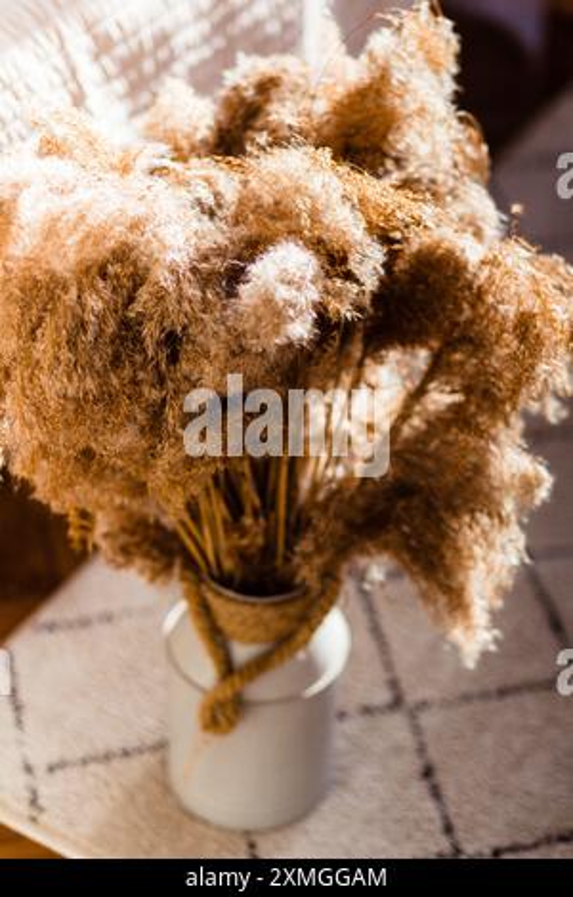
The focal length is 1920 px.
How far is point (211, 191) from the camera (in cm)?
132.9
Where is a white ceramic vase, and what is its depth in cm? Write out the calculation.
Location: (262, 733)
Edges: (220, 825), (335, 609)
Size in pixels = sqrt((335 - 220)^2 + (825 - 609)^2) = 245 px
Real size: about 21.6 cm
Depth = focal length * real size / size in pixels = 1920 * 21.6 / 245 = 169.3 cm
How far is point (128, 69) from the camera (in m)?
1.81
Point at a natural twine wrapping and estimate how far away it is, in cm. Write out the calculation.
Location: (249, 630)
Edges: (201, 724), (333, 579)
Size in pixels = sqrt((333 - 201)^2 + (724 - 579)^2) = 196 px
Real size: about 16.5 cm
Depth = focal length * real size / size in pixels = 1920 * 16.5 / 196 = 161.6 cm
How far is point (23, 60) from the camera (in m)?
1.68
